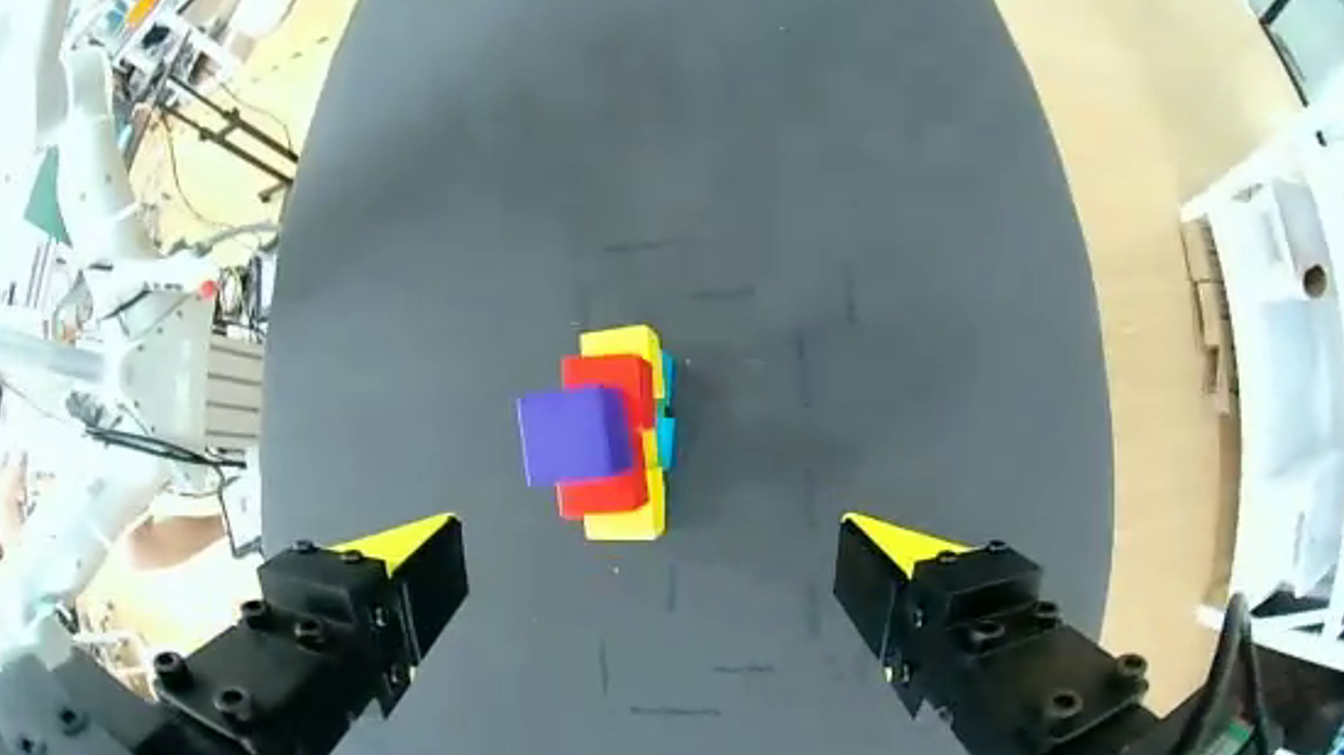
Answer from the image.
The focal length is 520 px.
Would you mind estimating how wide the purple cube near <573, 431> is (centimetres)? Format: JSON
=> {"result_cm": 3.5}
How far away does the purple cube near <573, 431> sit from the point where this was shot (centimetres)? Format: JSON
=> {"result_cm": 15.7}
